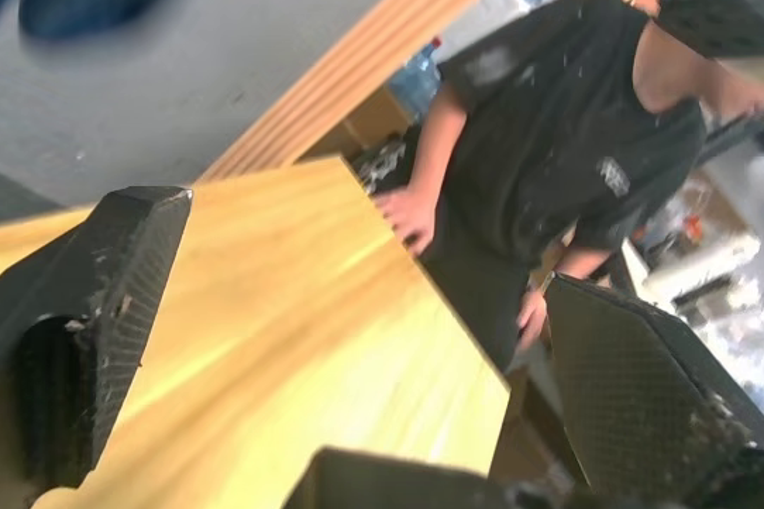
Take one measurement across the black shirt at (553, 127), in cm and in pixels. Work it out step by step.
Real size ≈ 42.1 cm
Edge pixels: (498, 32), (620, 241)
Size in the image = √((620 - 498)² + (241 - 32)²) = 242 px
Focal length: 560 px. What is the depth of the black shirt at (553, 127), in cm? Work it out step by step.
Depth = focal length · real size / size in the image = 560 · 42.1 / 242 = 97.4 cm
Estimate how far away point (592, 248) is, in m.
0.99
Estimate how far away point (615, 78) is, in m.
0.90
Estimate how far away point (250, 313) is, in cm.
33.9
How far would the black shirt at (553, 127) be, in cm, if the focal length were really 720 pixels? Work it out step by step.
Depth = focal length · real size / size in the image = 720 · 42.1 / 242 = 125.3 cm
